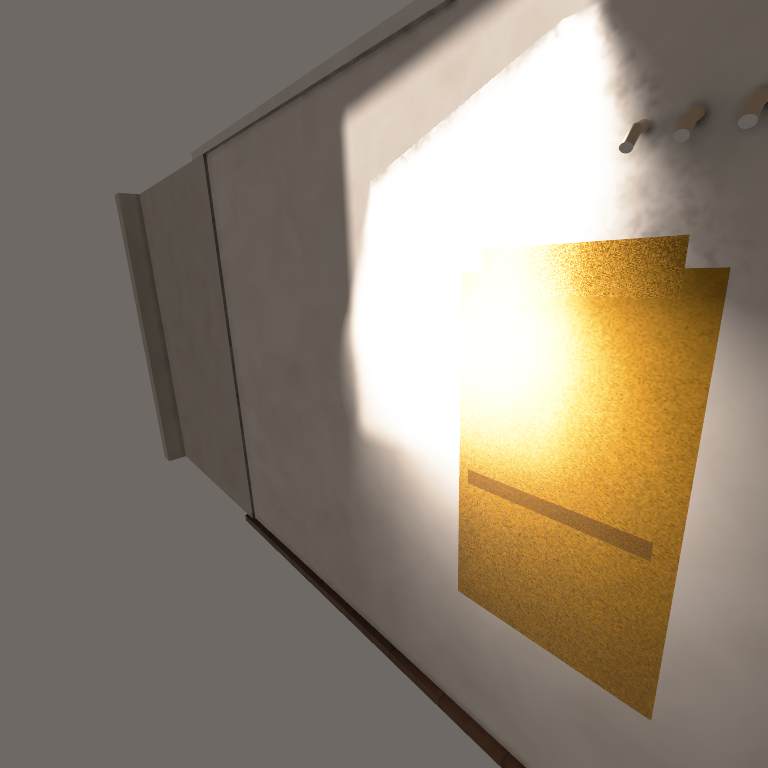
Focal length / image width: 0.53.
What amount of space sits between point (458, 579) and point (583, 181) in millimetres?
1452

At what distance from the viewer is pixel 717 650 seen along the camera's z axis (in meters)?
1.03

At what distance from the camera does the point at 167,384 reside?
4.28 meters

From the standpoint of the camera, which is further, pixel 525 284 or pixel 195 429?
pixel 195 429

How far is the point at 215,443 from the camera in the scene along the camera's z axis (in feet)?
11.98

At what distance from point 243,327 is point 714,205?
247.7cm

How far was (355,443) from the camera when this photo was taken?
2046 mm

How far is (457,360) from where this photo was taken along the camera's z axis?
146.1 cm

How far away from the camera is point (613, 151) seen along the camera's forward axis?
0.98m

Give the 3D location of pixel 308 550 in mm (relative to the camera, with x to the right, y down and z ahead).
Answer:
(-486, 1071, 2709)

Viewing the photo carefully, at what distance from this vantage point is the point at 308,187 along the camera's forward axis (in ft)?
6.25

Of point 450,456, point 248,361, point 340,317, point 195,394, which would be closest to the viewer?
point 450,456

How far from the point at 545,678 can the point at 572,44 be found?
1885 mm

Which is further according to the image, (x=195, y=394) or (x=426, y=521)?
(x=195, y=394)

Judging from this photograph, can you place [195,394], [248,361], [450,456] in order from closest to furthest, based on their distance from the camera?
[450,456] → [248,361] → [195,394]

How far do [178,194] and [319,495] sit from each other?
2.42 meters

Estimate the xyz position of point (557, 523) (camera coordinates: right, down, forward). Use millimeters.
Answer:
(534, 429, 1296)

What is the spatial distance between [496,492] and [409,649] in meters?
1.14

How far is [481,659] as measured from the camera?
5.525 ft

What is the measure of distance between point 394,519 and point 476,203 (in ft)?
4.46

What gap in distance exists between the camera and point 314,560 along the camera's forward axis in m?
2.67

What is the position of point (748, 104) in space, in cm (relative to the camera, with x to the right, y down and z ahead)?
(65.1, -49.9, 75.2)
